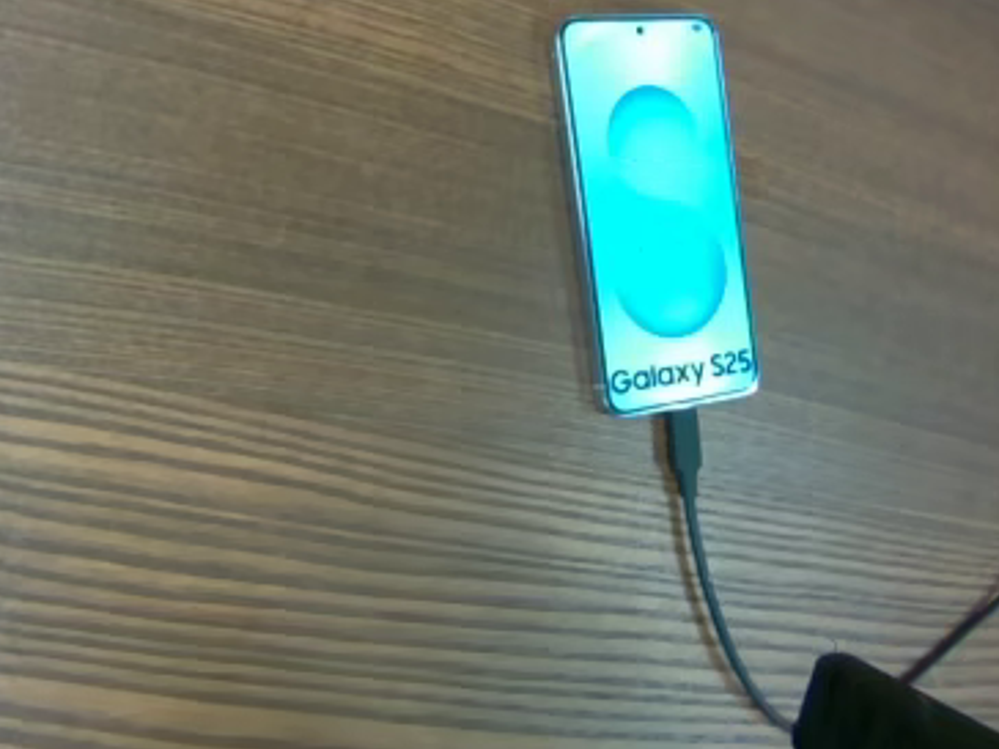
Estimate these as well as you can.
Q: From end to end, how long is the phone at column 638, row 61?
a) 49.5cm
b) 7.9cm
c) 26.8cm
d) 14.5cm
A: d)
